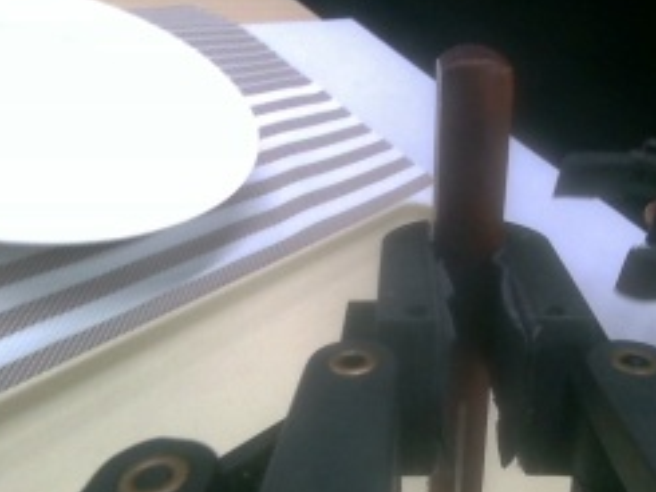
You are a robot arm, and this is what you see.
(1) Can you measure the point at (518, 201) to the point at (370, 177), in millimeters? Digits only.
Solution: 134
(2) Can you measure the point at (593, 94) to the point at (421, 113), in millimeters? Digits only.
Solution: 609
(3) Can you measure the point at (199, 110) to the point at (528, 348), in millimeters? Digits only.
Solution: 309
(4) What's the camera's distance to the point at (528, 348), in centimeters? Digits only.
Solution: 7.0
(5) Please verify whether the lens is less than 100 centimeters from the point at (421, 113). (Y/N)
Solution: Y
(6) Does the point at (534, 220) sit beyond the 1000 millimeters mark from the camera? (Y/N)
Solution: N
